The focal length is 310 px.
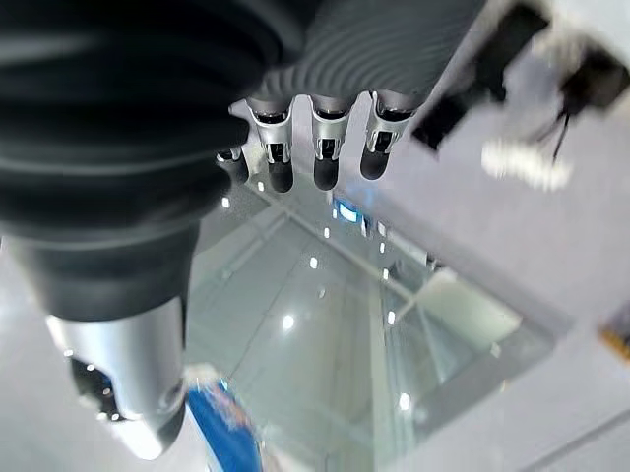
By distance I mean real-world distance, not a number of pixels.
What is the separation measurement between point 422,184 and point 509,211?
0.444ft

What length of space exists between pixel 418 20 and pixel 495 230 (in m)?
0.505

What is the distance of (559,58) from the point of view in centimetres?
39.2

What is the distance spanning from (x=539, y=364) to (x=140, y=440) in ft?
2.292

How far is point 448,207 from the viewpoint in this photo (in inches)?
19.60

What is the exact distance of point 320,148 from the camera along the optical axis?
0.172 meters

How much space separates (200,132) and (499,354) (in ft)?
2.243

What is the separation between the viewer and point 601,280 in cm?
48.2

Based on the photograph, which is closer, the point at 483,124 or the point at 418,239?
the point at 483,124

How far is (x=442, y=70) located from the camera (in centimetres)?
10.3

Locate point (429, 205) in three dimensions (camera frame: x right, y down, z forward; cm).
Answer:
(21.2, -7.5, 50.4)

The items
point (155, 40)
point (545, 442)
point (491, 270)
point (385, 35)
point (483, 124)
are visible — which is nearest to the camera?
point (155, 40)

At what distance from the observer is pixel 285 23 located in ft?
0.228

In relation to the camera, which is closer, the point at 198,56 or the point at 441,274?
the point at 198,56

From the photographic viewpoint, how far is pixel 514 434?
2.147ft

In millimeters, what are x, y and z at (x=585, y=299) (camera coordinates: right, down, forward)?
(461, 78, 498)

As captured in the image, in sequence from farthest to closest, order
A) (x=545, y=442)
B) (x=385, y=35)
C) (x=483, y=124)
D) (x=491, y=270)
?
(x=545, y=442) > (x=491, y=270) > (x=483, y=124) > (x=385, y=35)

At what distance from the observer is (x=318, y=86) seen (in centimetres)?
9.7

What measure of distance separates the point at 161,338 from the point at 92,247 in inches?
1.13

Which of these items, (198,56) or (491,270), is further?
(491,270)

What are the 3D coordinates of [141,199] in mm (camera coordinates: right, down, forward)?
(-28, -9, 55)

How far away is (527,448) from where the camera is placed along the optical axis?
2.171ft

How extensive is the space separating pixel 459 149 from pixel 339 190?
189 mm
